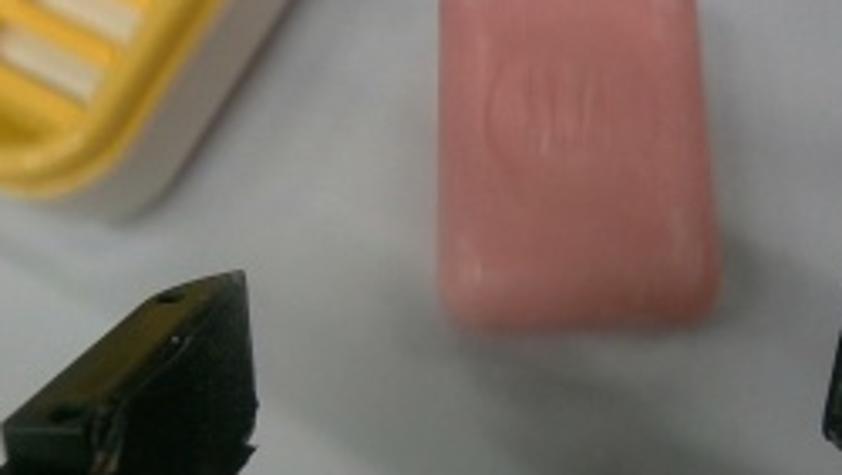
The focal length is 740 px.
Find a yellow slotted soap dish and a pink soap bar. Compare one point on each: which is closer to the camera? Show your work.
Yellow slotted soap dish: pixel (21, 32), depth: about 17.4 cm
Pink soap bar: pixel (577, 139), depth: about 13.9 cm
Compare the depths: 13.9 < 17.4
Answer: pink soap bar
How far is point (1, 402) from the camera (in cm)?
17.1
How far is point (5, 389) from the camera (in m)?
0.171
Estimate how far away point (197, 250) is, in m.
0.173
